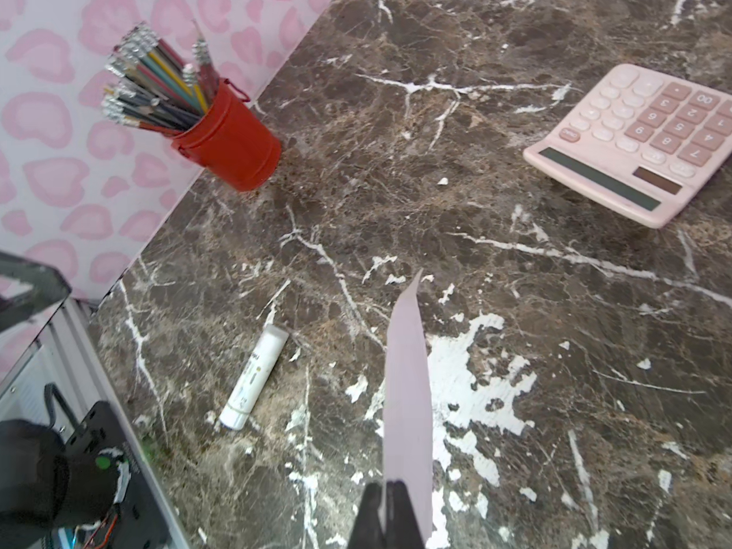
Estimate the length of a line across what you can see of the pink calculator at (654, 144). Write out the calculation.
Real size ≈ 12.3 cm
Edges: (592, 89), (702, 186)
Size in the image = √((702 − 592)² + (186 − 89)²) = 147 px
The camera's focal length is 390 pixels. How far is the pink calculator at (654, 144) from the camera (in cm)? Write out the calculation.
Depth = focal length × real size / size in the image = 390 × 12.3 / 147 = 32.6 cm
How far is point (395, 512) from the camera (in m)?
0.076
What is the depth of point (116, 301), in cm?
55.8
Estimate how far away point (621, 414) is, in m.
0.272
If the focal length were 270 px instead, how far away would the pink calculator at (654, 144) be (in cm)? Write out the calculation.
Depth = focal length × real size / size in the image = 270 × 12.3 / 147 = 22.6 cm
